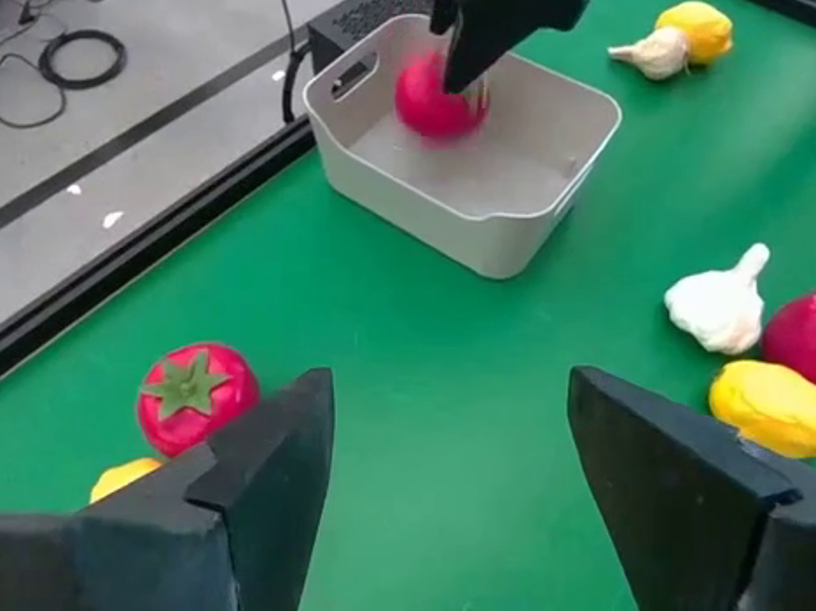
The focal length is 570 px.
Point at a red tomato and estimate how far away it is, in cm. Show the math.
Position in the image: (201, 383)
Edge pixels: (141, 428), (242, 358)
Apparent span = sqrt((242 - 141)^2 + (428 - 358)^2) = 123 px
Actual span: about 6.2 cm
Distance from the camera = focal length * actual span / apparent span = 570 * 6.2 / 123 = 28.7 cm
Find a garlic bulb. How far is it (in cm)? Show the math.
Position in the image: (713, 302)
Edge pixels: (713, 271), (749, 346)
Apparent span = sqrt((749 - 713)^2 + (346 - 271)^2) = 83 px
Actual span: about 5.2 cm
Distance from the camera = focal length * actual span / apparent span = 570 * 5.2 / 83 = 35.7 cm
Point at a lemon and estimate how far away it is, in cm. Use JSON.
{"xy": [764, 400], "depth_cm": 32.1}
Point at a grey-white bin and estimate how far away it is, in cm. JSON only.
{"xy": [476, 192], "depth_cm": 45.3}
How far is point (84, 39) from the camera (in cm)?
198.1
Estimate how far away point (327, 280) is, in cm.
41.2
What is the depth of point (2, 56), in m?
1.93
